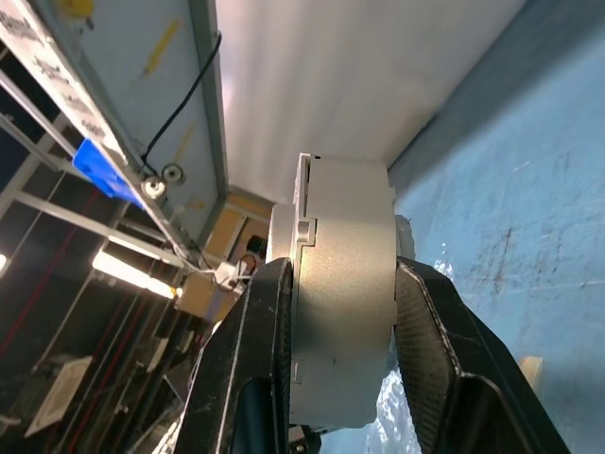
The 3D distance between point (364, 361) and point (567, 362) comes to 19.0 centimetres.
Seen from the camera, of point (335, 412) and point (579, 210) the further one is point (579, 210).
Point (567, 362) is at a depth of 21.3 centimetres.
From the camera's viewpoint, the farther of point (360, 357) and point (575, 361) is point (575, 361).
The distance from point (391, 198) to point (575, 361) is 18.8 centimetres.
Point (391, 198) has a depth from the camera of 10.5 centimetres.
